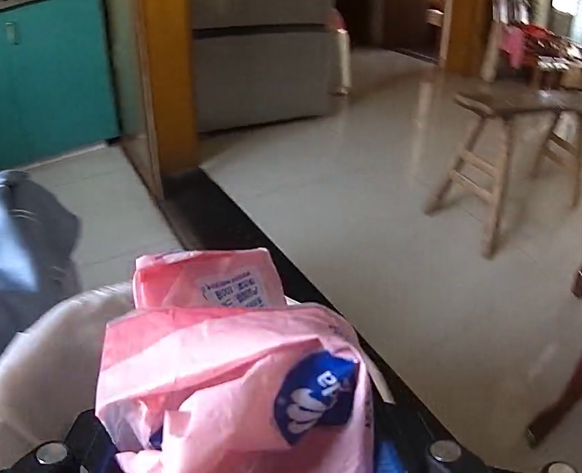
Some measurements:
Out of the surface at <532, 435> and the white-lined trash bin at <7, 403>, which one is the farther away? surface at <532, 435>
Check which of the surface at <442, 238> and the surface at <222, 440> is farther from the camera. surface at <442, 238>
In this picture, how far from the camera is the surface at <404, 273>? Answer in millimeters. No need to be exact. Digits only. 1126
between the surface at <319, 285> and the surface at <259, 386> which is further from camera surface at <319, 285>
